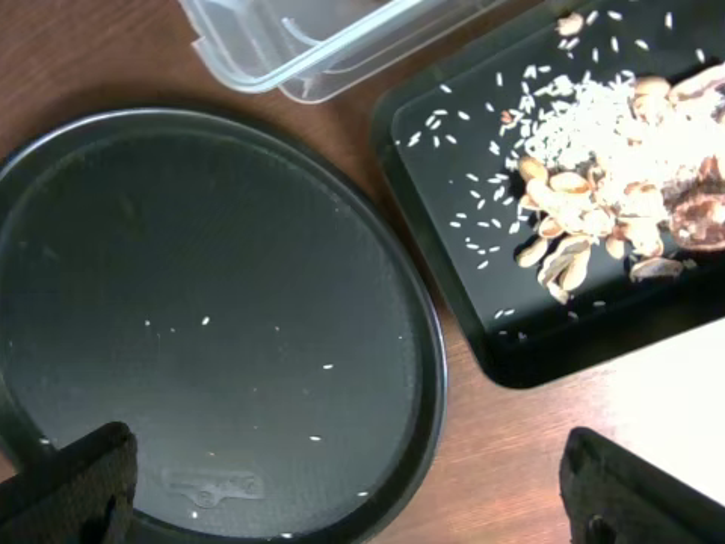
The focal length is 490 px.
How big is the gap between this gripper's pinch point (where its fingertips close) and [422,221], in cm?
21.8

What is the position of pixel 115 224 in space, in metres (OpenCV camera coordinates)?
(-0.168, -0.032, 0.327)

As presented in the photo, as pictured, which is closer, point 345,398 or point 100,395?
point 345,398

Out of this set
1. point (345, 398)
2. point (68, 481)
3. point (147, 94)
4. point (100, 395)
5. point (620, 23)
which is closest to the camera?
point (68, 481)

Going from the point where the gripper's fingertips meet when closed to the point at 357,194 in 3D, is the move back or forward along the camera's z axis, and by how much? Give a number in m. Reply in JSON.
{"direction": "forward", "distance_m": 0.202}

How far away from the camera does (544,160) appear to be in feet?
0.93

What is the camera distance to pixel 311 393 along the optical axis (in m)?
0.35

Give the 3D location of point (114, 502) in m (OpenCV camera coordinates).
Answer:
(-0.044, 0.041, 0.085)

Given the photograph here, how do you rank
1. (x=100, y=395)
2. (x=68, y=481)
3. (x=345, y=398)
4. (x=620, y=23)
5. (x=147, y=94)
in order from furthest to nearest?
(x=100, y=395)
(x=345, y=398)
(x=147, y=94)
(x=620, y=23)
(x=68, y=481)

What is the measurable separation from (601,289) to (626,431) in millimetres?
106

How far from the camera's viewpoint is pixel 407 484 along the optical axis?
34.9 cm

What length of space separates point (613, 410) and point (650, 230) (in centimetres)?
12.4

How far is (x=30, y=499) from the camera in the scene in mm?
64

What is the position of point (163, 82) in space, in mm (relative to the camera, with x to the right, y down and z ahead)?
(-124, -118, 299)

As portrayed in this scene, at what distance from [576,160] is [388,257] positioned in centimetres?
12.1

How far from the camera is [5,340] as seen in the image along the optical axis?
14.46 inches

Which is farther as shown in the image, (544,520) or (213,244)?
(544,520)

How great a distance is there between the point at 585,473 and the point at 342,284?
0.24 metres

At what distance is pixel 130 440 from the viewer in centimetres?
9.3

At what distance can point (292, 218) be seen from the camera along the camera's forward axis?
31.2 centimetres

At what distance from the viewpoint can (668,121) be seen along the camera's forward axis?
0.27 metres

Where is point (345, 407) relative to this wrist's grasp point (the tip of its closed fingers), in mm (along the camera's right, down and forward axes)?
(-9, 61, 253)

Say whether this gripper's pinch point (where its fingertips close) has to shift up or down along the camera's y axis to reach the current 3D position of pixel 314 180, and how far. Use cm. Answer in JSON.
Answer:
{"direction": "up", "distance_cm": 9.1}

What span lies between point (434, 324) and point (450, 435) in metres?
0.10

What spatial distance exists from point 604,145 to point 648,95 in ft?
0.11

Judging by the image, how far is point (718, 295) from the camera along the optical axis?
284mm

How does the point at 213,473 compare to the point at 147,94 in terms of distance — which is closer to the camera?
the point at 147,94
